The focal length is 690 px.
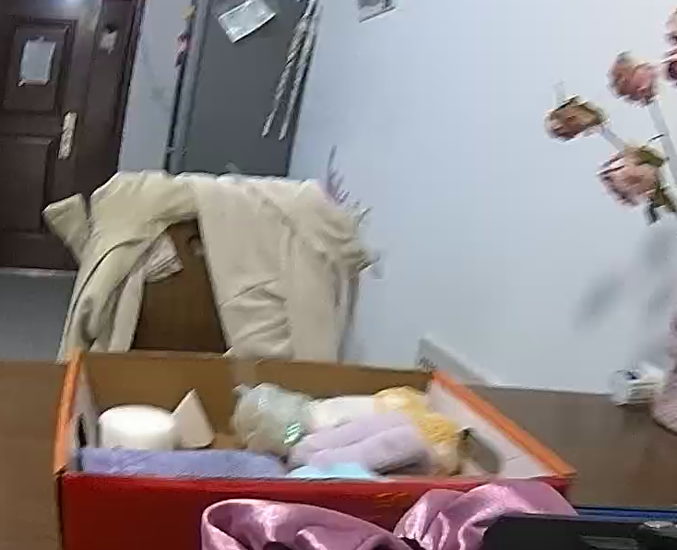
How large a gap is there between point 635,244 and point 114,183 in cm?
90.8

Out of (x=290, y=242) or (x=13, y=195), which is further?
(x=13, y=195)

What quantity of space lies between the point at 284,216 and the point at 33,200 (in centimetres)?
372.9

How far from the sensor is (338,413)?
0.545 m

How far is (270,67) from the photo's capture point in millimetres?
3072

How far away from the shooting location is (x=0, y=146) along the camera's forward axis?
4271 millimetres

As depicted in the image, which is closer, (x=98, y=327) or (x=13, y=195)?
(x=98, y=327)

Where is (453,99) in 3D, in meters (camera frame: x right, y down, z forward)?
(0.296, -0.471, 1.773)

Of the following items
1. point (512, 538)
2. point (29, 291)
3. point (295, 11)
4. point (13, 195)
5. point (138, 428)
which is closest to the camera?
point (512, 538)

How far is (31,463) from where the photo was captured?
1.512ft

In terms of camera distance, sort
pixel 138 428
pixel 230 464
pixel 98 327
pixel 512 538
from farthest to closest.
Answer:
pixel 98 327
pixel 138 428
pixel 230 464
pixel 512 538

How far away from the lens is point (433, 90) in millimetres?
1884

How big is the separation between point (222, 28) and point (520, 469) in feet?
9.439

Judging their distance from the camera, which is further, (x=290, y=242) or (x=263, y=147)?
(x=263, y=147)

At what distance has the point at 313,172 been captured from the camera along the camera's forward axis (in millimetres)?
2841

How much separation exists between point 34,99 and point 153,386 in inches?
173.42

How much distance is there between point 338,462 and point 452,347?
1.197 m

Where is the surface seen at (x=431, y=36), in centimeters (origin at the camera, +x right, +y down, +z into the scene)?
(26.2, -71.0, 193.2)

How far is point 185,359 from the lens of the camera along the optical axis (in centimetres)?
55.9

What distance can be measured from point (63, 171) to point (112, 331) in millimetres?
3717

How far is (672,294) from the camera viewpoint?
99.7 centimetres

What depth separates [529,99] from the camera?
1444 millimetres

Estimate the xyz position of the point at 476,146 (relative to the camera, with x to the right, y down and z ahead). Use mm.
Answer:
(328, -318, 1636)
